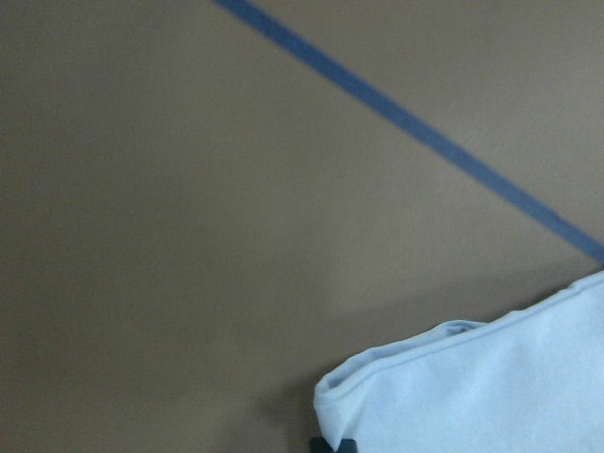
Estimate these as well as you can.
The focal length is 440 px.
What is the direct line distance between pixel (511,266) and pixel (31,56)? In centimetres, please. The distance is about 24.3 cm.
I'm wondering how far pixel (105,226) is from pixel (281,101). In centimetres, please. I'd say 9.7 cm.
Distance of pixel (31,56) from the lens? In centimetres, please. I'd say 18.3 cm.
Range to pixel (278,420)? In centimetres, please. Depth: 18.4 cm.
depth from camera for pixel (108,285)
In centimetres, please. It's roughly 17.6 cm from the lens.
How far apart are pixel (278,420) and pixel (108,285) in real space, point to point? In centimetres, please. Around 8.9 cm, point to point.
